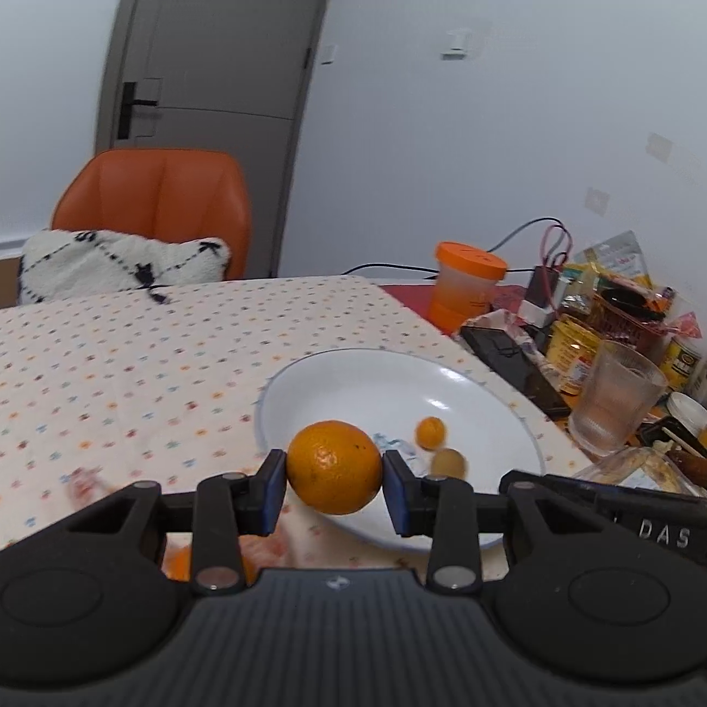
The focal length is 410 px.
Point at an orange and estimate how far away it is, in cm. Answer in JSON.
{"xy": [333, 466], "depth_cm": 13.7}
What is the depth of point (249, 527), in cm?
9.9
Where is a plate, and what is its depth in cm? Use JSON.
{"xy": [469, 415], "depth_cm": 32.7}
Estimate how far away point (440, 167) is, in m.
1.037
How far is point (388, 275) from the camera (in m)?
1.303
